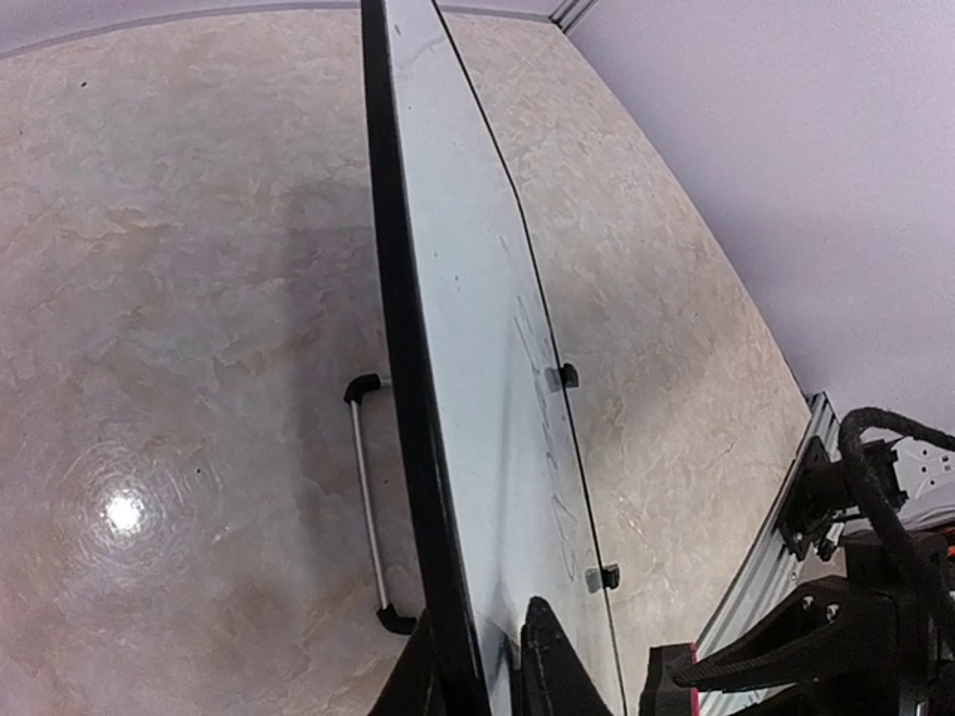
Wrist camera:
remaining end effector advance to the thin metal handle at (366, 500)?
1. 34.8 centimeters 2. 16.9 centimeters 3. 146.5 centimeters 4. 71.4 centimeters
2
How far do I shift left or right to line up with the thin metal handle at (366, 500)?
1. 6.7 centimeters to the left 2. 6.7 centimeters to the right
1
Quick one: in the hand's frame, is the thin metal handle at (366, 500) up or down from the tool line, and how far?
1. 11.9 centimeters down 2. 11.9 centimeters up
1
